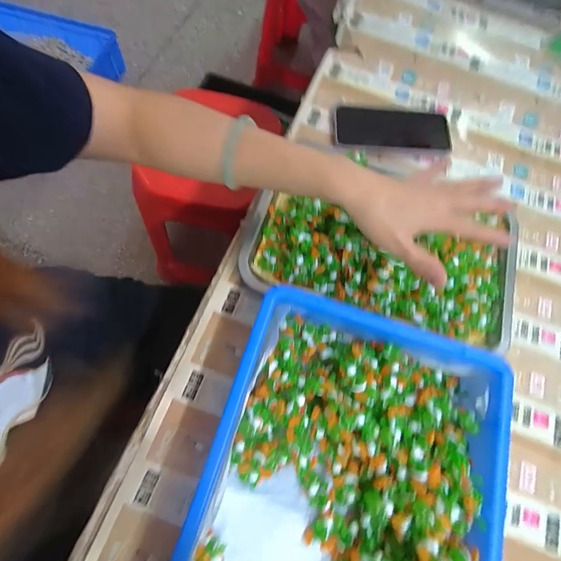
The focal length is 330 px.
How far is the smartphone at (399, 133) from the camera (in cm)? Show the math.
Opposite edges: (332, 127), (450, 136)
Physical size across the view ≈ 16.1 cm
Size in the image = √((450 − 332)² + (136 − 127)²) = 118 px
Distance = focal length × physical size / size in the image = 330 × 16.1 / 118 = 45.0 cm
